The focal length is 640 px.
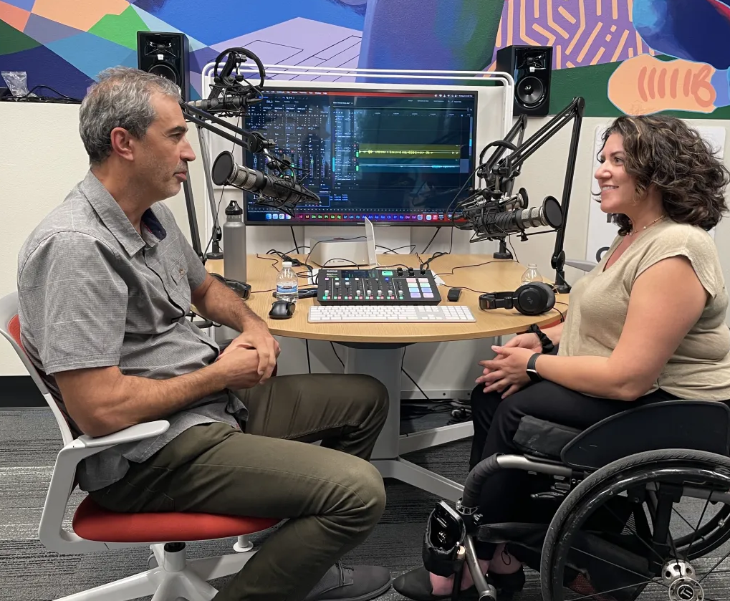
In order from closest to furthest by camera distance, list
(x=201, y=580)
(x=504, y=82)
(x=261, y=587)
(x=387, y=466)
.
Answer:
(x=261, y=587) → (x=201, y=580) → (x=387, y=466) → (x=504, y=82)

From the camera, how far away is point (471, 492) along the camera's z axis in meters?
1.44

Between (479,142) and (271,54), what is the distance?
925 millimetres

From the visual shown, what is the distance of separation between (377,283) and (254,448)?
72cm

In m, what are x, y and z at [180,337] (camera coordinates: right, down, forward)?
(-0.43, 0.08, 1.51)

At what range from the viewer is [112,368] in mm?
1226

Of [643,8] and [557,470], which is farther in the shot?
[643,8]

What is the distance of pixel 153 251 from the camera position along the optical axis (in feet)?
4.79

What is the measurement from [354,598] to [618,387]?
92 centimetres

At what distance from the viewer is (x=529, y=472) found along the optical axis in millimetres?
1511

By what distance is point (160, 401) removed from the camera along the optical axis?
4.23ft

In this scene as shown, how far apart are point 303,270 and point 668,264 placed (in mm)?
1271

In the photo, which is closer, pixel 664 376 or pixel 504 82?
pixel 664 376

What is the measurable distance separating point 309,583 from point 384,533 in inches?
29.9

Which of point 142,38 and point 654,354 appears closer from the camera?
point 654,354

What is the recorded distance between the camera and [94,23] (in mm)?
2590

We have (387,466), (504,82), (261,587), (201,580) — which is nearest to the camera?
(261,587)

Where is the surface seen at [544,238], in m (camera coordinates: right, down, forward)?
(0.79, -0.27, 2.81)

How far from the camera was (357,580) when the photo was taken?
177 centimetres

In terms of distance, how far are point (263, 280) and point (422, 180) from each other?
2.45ft

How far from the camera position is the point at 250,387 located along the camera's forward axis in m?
1.61

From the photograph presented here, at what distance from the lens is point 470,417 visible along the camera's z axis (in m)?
2.83

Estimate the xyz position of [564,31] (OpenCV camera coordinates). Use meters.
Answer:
(0.84, -1.13, 2.69)
